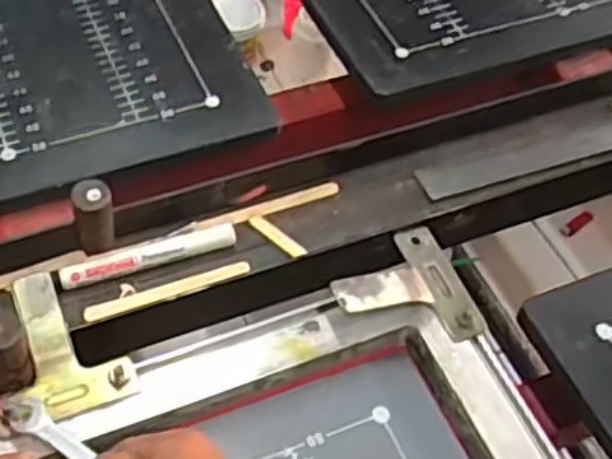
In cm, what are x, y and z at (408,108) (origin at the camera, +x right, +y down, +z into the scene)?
(8.0, -9.7, 69.1)

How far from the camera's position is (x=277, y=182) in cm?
60.3

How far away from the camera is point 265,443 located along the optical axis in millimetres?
500

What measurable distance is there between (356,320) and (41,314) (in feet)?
0.62

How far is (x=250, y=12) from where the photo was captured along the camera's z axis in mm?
1966

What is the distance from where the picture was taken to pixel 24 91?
0.64 metres

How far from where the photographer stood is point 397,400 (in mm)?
527

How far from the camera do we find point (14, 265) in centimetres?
54.0

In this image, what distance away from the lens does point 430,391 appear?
0.54 m

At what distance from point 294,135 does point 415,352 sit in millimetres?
208

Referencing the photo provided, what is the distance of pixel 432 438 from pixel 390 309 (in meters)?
0.08

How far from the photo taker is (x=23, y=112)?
0.63m

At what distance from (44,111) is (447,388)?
0.36 meters

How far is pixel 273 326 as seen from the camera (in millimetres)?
516

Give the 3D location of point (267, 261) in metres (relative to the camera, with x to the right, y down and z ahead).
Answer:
(-0.027, 0.021, 0.570)

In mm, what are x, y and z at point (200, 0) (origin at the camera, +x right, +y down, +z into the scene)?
(-92, -197, 725)

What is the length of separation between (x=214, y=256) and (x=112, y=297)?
0.239 feet
